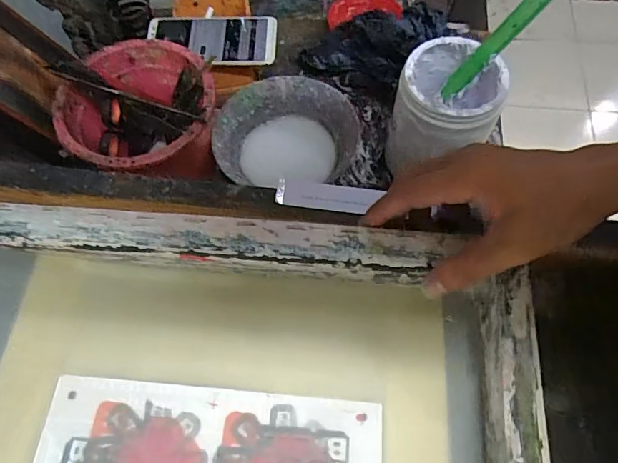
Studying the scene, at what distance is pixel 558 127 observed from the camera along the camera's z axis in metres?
1.699

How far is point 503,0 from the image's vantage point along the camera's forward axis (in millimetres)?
1807

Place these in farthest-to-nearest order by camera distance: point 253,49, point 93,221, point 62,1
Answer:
point 253,49 > point 62,1 > point 93,221

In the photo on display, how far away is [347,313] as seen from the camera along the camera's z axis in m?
0.345

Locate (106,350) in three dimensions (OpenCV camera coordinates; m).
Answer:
(-0.136, 0.080, 0.325)

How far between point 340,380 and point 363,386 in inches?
0.62

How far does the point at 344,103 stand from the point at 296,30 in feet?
0.662

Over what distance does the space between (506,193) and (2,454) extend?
34.8 cm

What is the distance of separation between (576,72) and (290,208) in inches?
65.81

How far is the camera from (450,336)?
1.111ft

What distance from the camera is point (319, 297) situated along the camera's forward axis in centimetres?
34.7

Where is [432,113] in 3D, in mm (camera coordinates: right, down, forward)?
(111, -106, 432)

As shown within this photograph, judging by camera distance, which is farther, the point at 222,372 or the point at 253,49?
the point at 253,49

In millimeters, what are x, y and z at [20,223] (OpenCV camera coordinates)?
(-197, -5, 330)

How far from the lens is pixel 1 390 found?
317 millimetres

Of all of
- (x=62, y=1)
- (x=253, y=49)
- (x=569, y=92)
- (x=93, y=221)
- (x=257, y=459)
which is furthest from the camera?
(x=569, y=92)

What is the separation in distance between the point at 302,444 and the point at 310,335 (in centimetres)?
7.0

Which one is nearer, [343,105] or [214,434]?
[214,434]

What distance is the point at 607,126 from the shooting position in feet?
5.536

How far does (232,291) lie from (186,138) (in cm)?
17.4

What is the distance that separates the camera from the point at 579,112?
167.2 centimetres

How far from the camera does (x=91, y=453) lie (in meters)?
0.302
